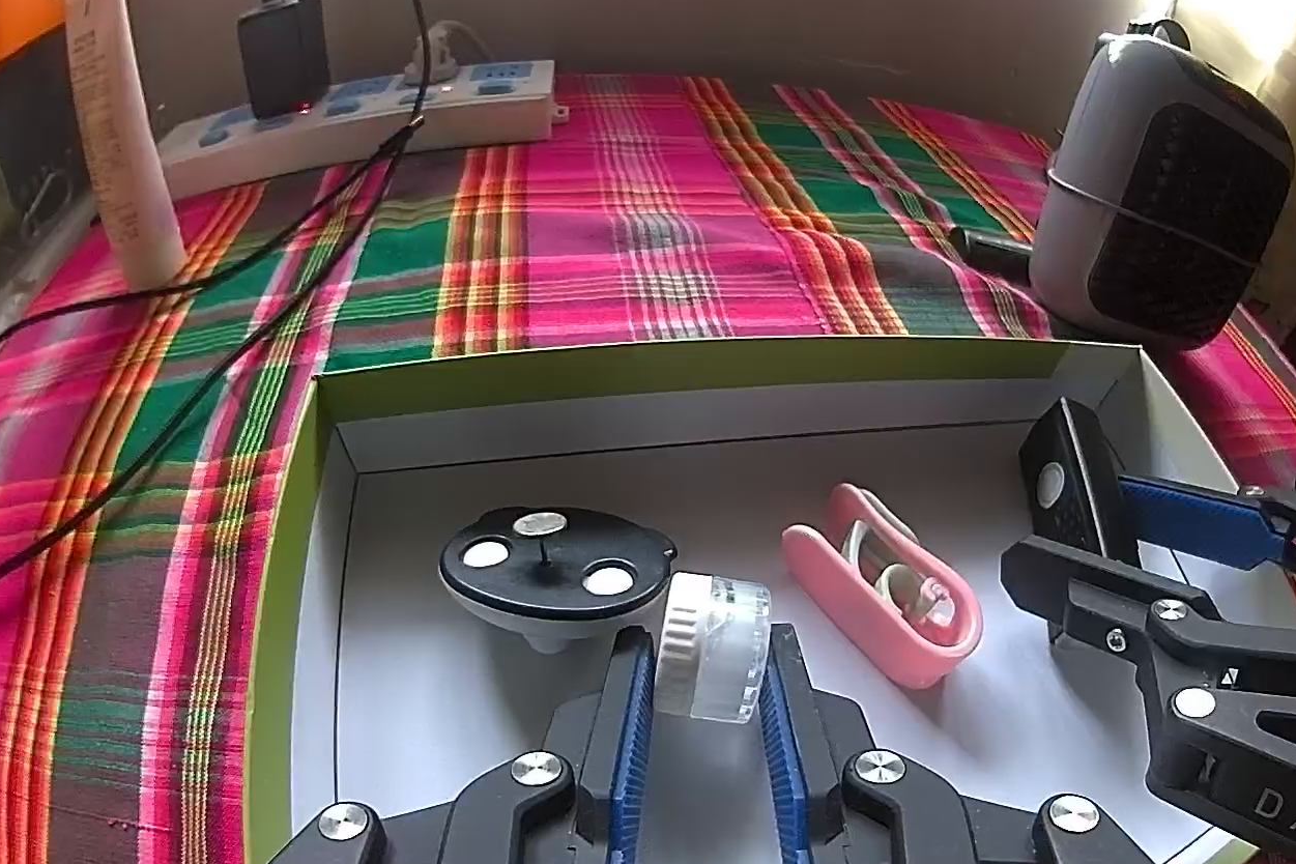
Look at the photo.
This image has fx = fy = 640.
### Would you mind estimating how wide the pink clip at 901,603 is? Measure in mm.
around 25 mm

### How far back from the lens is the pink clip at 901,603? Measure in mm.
around 132 mm

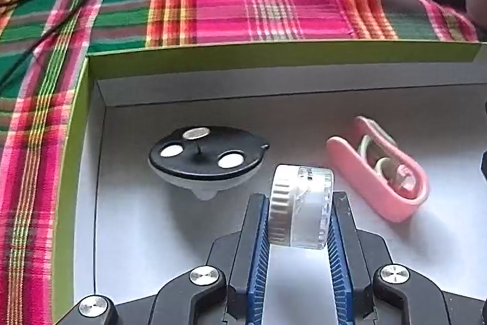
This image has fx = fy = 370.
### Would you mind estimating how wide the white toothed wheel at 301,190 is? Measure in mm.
around 19 mm

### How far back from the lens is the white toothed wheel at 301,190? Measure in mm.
around 108 mm

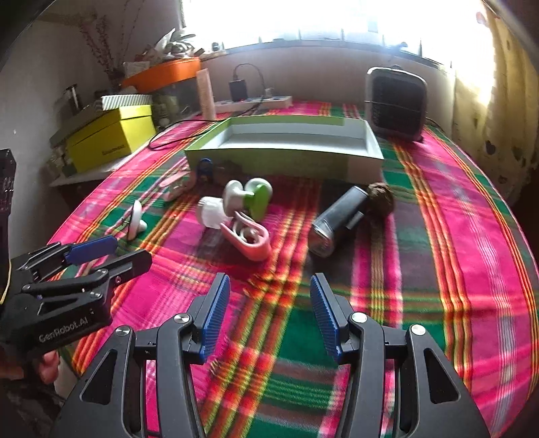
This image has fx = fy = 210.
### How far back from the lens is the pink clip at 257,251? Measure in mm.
around 146 mm

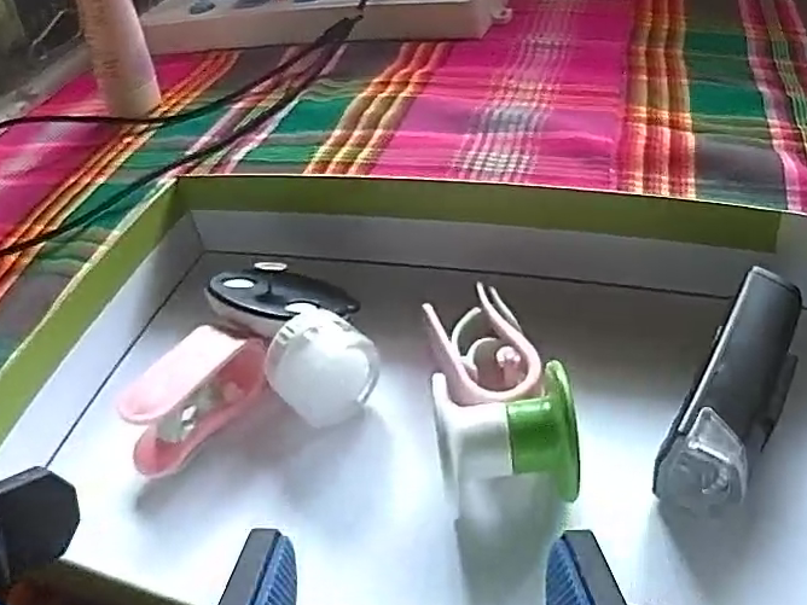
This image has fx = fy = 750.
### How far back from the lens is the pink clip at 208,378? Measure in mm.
around 193 mm

